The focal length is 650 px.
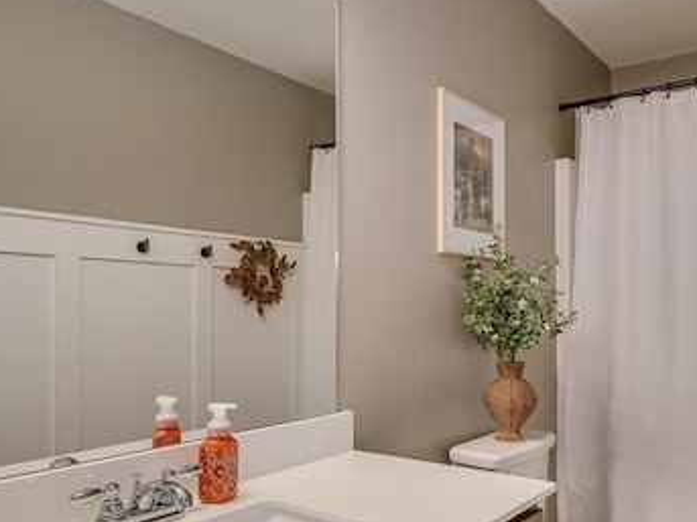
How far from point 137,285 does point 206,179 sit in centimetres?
26

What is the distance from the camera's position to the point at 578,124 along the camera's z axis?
2676mm

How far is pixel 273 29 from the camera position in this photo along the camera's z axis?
59.7 inches

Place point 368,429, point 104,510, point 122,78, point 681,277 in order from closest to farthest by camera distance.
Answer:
1. point 104,510
2. point 122,78
3. point 368,429
4. point 681,277

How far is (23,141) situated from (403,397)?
1118 millimetres

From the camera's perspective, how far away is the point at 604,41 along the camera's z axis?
2.90 metres

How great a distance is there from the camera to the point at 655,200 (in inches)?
94.4

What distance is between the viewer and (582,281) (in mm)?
2544

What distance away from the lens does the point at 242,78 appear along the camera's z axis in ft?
4.74

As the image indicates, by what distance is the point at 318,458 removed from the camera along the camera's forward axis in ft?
4.92

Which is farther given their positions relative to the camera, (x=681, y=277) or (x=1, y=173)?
(x=681, y=277)

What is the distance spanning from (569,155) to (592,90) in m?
0.44

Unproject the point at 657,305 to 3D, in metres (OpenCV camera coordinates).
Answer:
(1.19, 0.17, 2.35)

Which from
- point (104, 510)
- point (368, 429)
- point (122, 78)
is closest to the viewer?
point (104, 510)

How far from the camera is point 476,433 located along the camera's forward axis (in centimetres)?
210

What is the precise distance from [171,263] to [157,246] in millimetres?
42

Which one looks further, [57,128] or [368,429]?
[368,429]

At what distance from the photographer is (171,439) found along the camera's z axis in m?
1.24

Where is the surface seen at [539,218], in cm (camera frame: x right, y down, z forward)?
(78, -17, 256)

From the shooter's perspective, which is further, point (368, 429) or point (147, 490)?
point (368, 429)

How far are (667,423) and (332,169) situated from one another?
1.67m

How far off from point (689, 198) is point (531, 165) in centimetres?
62

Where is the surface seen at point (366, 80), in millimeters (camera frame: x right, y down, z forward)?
(56, -470, 1722)
